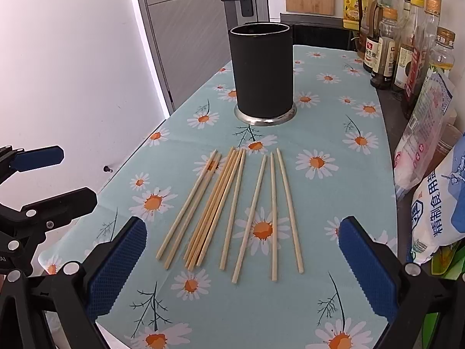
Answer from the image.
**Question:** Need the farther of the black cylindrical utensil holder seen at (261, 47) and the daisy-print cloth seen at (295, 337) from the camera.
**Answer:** The black cylindrical utensil holder.

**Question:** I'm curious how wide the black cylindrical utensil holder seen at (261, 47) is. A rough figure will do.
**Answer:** Approx. 10 centimeters.

